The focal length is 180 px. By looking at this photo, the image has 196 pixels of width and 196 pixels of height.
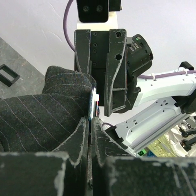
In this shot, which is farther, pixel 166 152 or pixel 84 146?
pixel 166 152

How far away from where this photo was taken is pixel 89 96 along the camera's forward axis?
0.159m

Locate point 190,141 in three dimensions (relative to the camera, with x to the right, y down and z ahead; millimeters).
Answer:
(719, 340, 1392)

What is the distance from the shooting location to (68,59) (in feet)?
2.598

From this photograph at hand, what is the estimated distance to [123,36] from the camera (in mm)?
220

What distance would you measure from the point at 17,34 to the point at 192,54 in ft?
2.482

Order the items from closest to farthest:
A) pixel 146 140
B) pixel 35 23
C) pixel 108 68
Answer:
pixel 108 68 < pixel 35 23 < pixel 146 140

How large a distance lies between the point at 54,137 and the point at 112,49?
0.122m

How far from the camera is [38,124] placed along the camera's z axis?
0.161m

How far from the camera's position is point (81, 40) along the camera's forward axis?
223mm

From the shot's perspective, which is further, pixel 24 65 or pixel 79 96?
pixel 24 65

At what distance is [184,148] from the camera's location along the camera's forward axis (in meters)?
1.410

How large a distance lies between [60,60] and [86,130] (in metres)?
0.729

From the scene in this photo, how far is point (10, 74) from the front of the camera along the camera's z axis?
60.9cm

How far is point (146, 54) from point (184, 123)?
1226mm

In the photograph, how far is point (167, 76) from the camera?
42.9 cm

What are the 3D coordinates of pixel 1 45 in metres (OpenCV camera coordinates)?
(-0.397, -0.213, 0.705)
